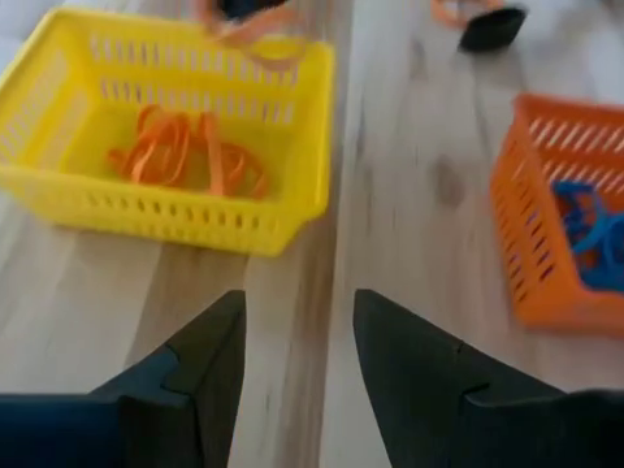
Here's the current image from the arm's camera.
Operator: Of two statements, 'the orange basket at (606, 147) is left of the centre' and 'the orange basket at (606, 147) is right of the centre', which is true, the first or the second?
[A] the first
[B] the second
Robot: B
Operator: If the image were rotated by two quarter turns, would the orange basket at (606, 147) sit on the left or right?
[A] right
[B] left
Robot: B
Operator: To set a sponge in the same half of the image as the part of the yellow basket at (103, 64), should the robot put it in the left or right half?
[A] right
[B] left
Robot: B
